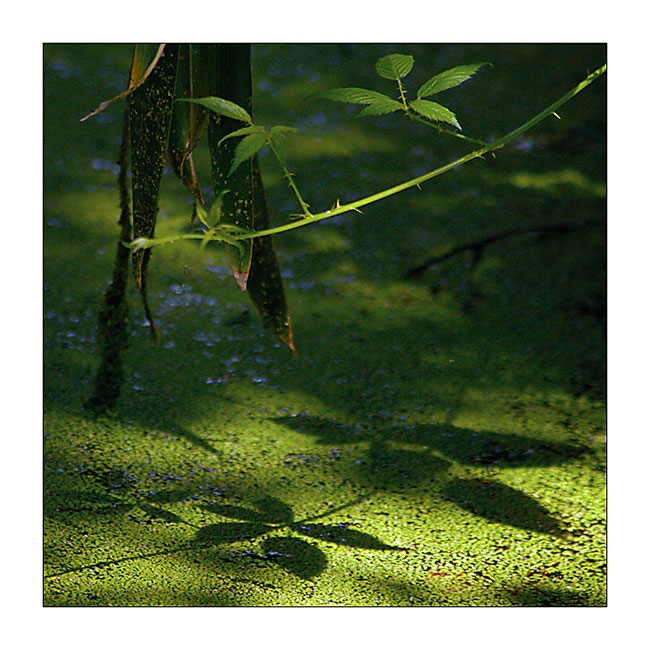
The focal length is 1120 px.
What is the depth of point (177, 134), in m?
0.91
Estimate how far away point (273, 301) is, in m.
0.94
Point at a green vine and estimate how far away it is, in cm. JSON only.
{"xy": [373, 106], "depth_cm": 75.8}
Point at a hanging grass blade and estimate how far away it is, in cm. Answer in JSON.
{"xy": [150, 155], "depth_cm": 90.7}
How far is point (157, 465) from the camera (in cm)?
106.8
